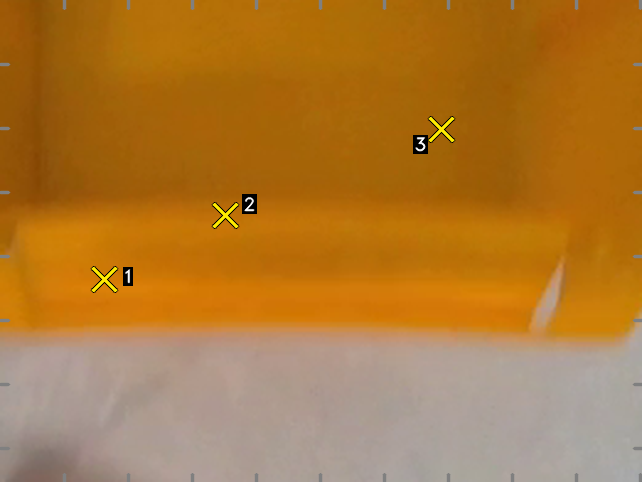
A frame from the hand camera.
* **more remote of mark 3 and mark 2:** mark 3
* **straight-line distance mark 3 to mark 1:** 7.8 centimeters
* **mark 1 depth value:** 16.6 centimeters
